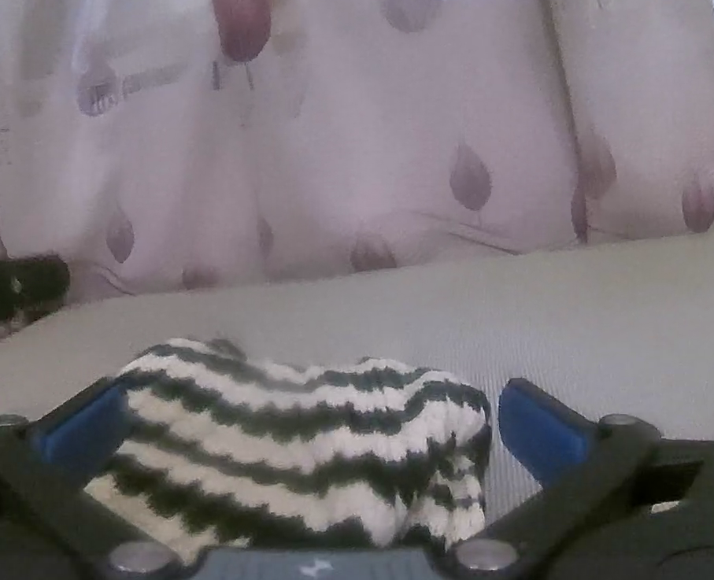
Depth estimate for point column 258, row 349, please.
0.543 m
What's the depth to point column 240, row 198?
0.747 m
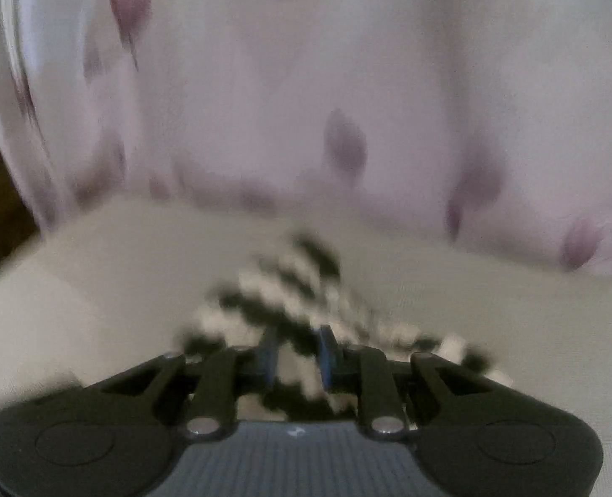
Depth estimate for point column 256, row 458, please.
0.046 m
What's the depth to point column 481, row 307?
0.268 m
